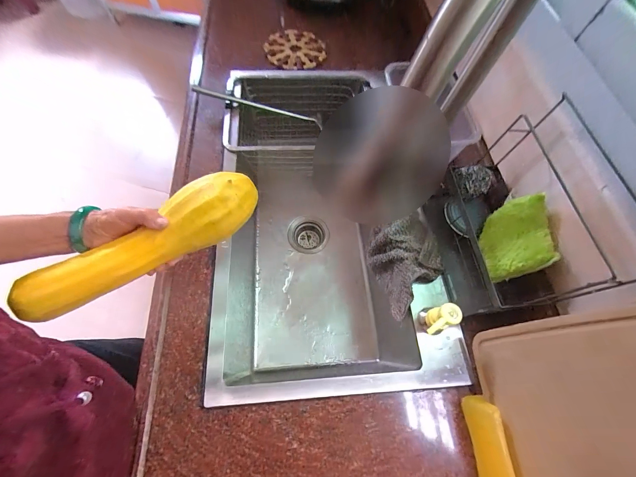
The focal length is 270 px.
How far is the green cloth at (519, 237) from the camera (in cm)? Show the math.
Opposite edges: (507, 200), (526, 274)
Physical size ≈ 11.4 cm
Size in the image = √((526 − 507)² + (274 − 200)²) = 76 px
Distance from the camera = focal length × physical size / size in the image = 270 × 11.4 / 76 = 40.5 cm
